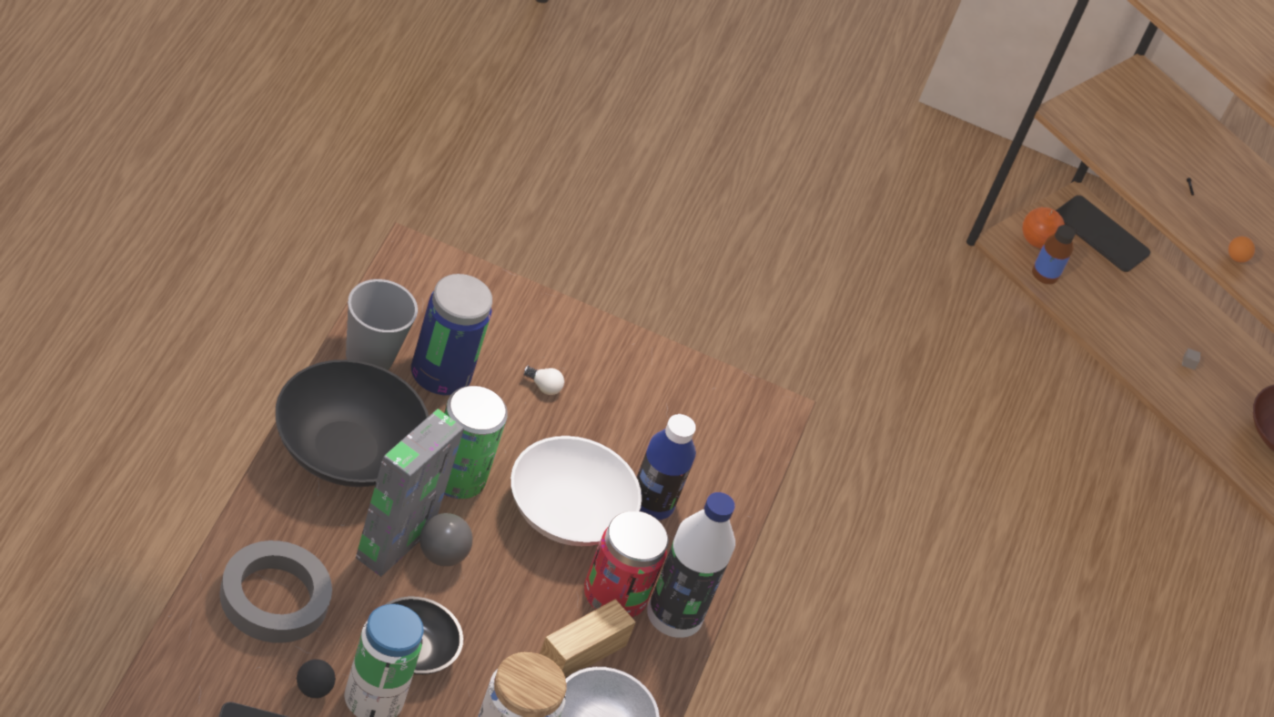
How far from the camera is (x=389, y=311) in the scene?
3417 millimetres

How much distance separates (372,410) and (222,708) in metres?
0.436

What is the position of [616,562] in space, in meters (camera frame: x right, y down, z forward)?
(-0.022, 0.215, 3.205)

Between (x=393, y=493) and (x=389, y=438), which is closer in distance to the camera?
(x=393, y=493)

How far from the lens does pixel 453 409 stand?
3.249 m

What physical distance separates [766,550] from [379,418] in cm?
119.5

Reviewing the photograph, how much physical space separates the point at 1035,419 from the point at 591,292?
718 millimetres

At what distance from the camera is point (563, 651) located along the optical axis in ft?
10.409

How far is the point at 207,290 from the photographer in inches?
177.68

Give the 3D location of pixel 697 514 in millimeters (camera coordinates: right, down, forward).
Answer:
(63, 163, 3178)

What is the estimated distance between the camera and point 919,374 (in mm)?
4745

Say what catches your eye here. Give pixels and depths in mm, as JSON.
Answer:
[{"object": "ball", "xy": [446, 540], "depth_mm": 3224}]

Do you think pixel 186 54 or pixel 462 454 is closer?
pixel 462 454

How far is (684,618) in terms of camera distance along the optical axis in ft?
10.662

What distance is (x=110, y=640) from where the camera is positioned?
4.072 m

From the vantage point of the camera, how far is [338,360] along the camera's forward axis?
3.352 meters

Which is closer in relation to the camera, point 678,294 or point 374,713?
point 374,713

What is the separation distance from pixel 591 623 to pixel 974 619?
1360 mm
